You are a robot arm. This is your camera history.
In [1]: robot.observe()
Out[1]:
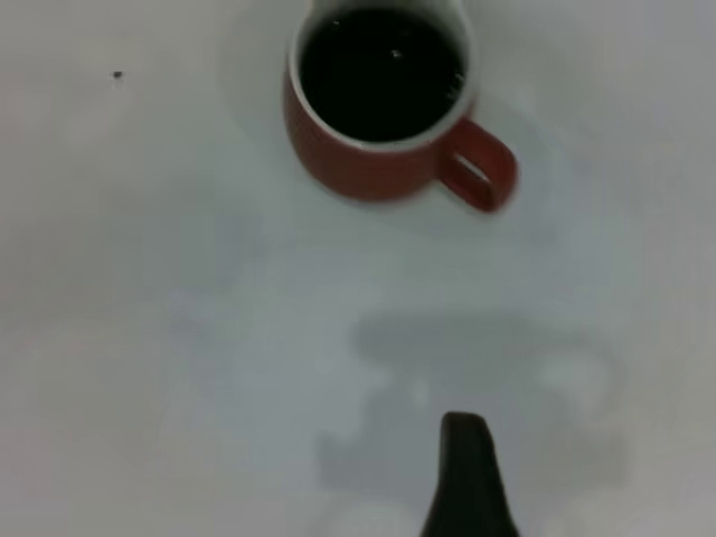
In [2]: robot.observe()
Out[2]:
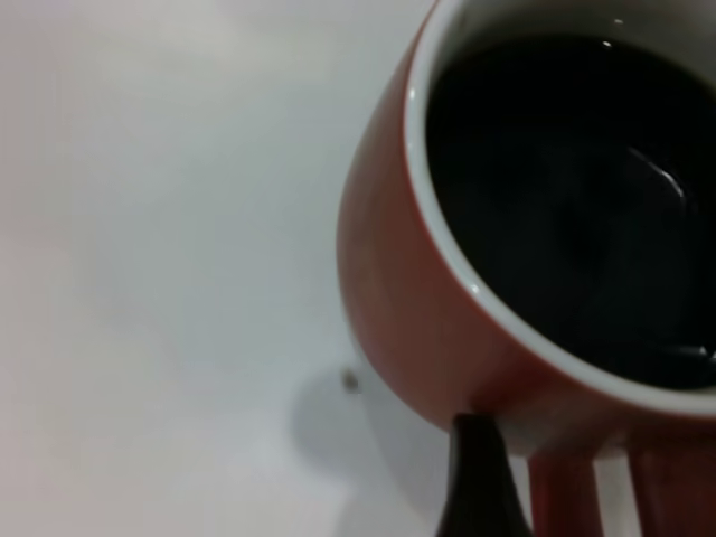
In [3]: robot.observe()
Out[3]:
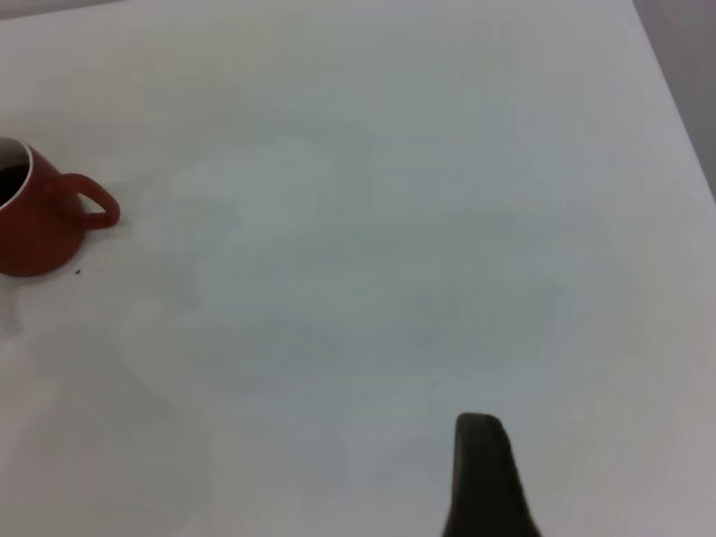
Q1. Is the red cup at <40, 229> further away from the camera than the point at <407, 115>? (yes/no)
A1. No.

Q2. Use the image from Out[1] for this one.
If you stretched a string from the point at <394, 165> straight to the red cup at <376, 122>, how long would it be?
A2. About 0.045 m.

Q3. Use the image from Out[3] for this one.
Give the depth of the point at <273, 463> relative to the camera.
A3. About 0.468 m.

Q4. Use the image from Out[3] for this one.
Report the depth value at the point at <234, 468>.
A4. About 0.469 m.

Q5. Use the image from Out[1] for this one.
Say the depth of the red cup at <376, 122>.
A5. About 0.350 m.

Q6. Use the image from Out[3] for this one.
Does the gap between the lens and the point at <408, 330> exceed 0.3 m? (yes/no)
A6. Yes.

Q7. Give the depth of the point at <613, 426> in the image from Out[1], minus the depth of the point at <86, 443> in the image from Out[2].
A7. 0.185 m.

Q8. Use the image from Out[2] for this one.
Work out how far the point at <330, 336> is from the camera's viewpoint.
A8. About 0.184 m.

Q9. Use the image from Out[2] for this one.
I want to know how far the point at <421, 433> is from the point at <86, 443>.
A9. About 0.086 m.

